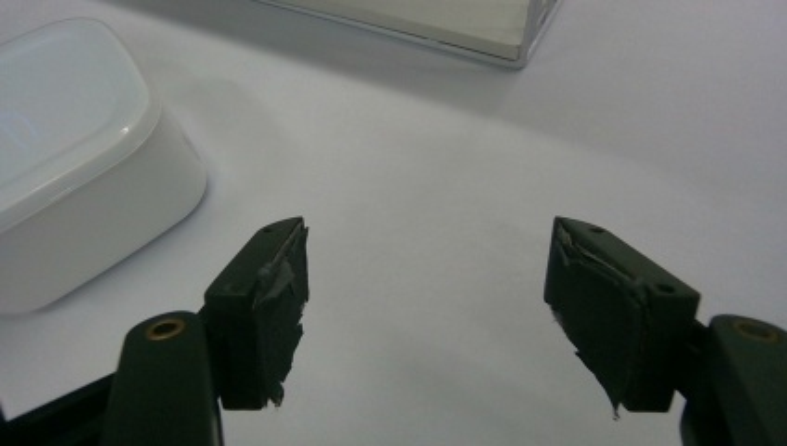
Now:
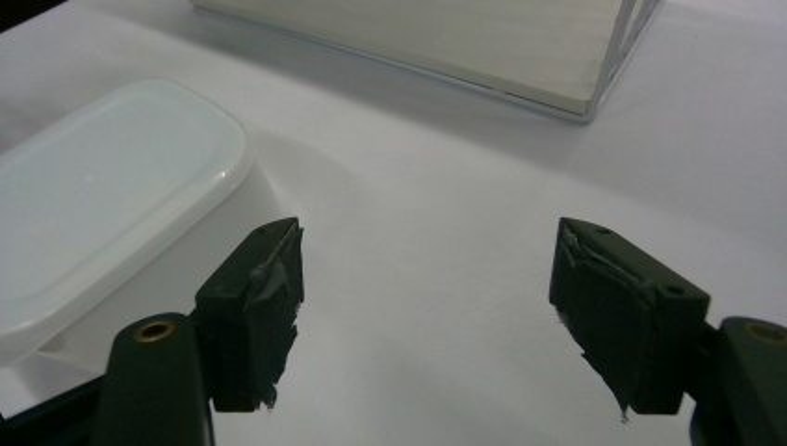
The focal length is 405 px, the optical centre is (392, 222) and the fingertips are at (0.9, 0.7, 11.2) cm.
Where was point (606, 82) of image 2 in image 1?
[536, 26]
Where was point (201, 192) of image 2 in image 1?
[104, 146]
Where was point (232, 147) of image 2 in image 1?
[136, 101]
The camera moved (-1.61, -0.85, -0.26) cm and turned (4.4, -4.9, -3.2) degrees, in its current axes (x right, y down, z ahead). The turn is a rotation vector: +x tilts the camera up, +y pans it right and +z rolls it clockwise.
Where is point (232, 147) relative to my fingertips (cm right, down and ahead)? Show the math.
Same point in image 1: (136, 101)
Lens distortion: small
With the camera's turn undone = (136, 101) rotated by (-4.4, 4.9, 3.2) degrees = (192, 127)
Parallax in x = 192 - 232 = -40 px
Pixels from centre = 192 - 392 = -200 px
Depth = (focal length * move right - pixels from centre * move ahead) / parallax = (405 * (-1.61) - (-200) * (-0.26)) / (-40) = (-652.05 - 52) / (-40) = -704.05 / (-40) = 17.6 cm
Right of the camera = (x - centre x) * depth / focal length = (232 - 392) * 17.6 / 405 = -7.0 cm
Down from the camera = (y - centre y) * depth / focal length = (147 - 222) * 17.6 / 405 = -3.3 cm
From the fingertips = (right, down, depth) - fingertips = (-7.0, -3.3, 17.6) - (0.9, 0.7, 11.2) = (-7.9, -4.0, 6.4) cm
Between the fingers? no
